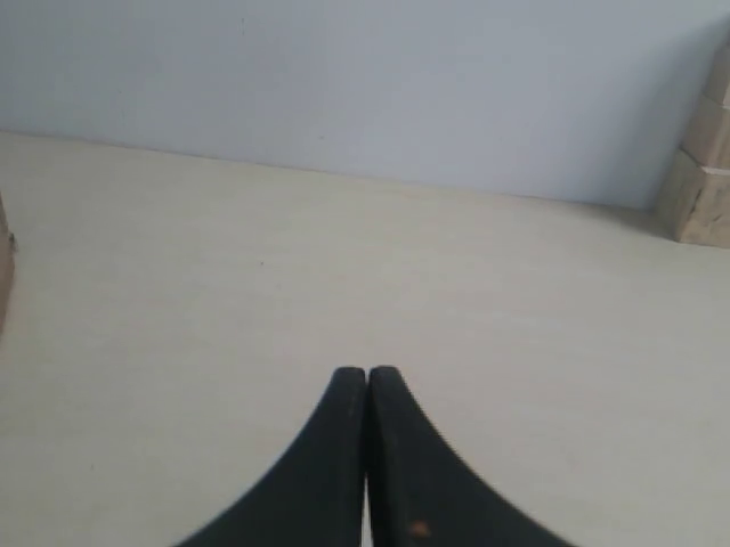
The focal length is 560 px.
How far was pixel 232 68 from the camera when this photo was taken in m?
0.641

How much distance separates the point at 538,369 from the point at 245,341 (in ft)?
0.712

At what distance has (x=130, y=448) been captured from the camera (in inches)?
12.95

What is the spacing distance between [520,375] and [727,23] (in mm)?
439

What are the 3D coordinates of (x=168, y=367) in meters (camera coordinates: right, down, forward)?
(-0.133, 0.080, 0.386)

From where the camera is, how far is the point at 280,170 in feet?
2.247

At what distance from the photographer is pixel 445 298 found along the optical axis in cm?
48.4

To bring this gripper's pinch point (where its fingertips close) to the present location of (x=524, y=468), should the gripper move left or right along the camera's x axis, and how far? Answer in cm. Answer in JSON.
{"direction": "right", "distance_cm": 9.5}

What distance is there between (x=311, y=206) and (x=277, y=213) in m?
0.040

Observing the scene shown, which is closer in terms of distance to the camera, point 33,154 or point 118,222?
point 118,222

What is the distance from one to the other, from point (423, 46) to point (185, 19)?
0.262 metres

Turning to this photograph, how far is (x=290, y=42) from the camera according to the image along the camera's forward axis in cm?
62.1

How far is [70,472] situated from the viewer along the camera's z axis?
31.2 cm

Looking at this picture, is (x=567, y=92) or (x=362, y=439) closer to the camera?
(x=362, y=439)

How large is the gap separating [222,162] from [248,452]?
0.435 meters

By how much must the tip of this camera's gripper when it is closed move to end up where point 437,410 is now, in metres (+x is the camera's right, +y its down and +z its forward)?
(0.048, 0.072, 0.253)

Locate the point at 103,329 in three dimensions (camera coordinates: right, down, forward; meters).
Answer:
(-0.189, 0.057, 0.411)

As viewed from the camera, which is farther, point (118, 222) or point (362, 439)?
point (118, 222)

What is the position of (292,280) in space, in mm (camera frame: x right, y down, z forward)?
(-61, 26, 486)

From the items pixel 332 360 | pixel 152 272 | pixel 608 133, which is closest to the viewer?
pixel 332 360

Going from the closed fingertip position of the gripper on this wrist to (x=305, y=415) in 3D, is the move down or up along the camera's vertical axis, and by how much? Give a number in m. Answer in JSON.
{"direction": "down", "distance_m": 0.072}

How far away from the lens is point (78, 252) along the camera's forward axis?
1.619 feet

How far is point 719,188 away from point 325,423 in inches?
24.49

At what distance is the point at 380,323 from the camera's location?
17.61 inches

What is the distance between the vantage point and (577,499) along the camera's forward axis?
0.325m

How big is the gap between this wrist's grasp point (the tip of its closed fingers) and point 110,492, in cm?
24.9

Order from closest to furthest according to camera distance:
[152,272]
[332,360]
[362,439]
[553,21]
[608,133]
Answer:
[362,439], [332,360], [152,272], [553,21], [608,133]
